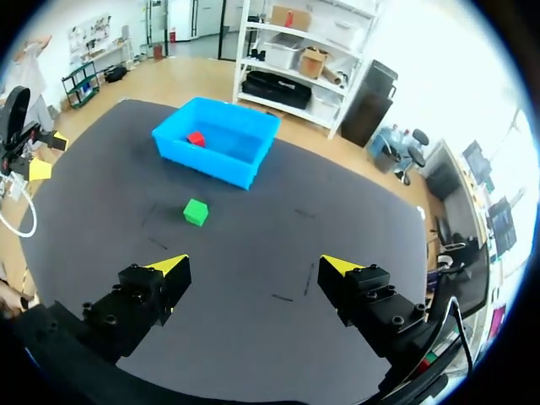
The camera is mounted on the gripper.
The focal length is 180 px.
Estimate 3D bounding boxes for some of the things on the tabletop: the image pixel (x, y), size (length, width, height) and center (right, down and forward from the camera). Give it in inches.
- green cube: [196, 213]; [1.4, 1.3, 1.1]; [-4.7, 0.8, 11.0] in

